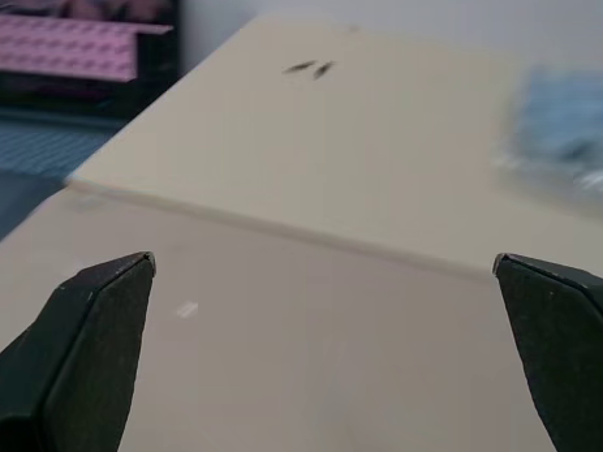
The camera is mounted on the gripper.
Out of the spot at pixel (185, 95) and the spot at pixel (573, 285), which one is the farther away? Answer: Probably the spot at pixel (185, 95).
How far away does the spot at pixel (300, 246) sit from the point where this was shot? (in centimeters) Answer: About 28.1 centimeters from the camera.
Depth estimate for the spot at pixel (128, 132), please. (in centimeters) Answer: It's about 36.6 centimeters away.
